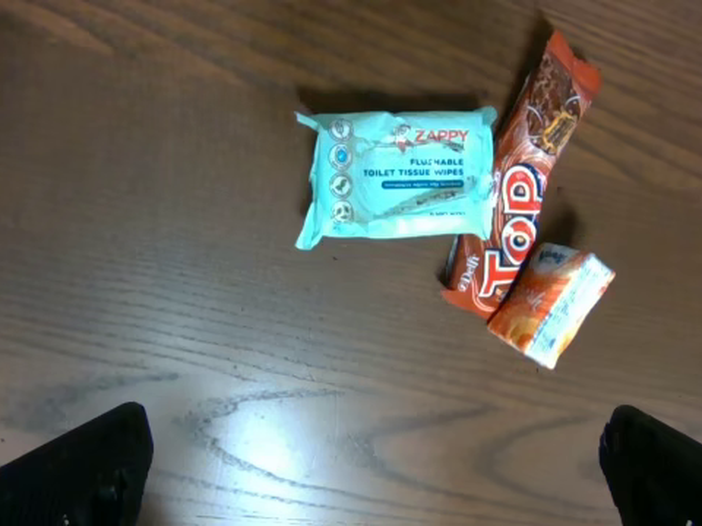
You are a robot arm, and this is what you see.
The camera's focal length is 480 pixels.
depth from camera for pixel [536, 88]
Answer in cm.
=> 28.4
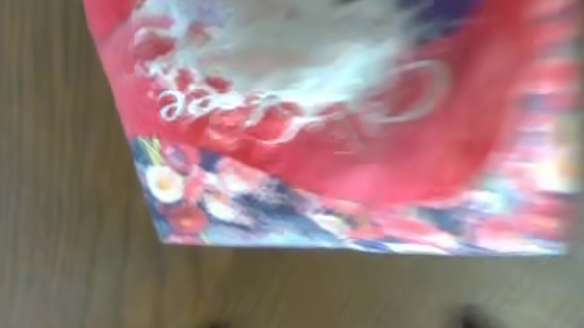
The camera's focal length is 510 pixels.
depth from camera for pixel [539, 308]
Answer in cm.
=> 18.1
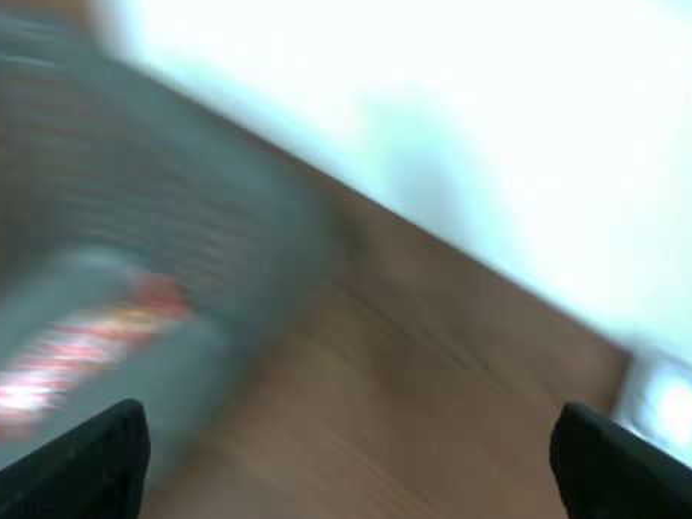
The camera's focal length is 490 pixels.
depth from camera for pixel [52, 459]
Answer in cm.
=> 7.2
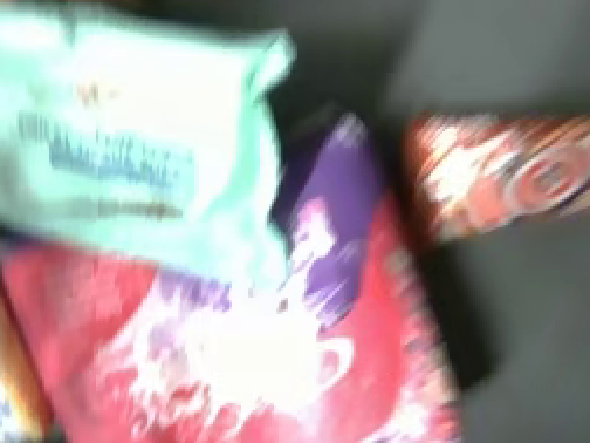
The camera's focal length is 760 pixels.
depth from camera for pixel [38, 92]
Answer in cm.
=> 24.3
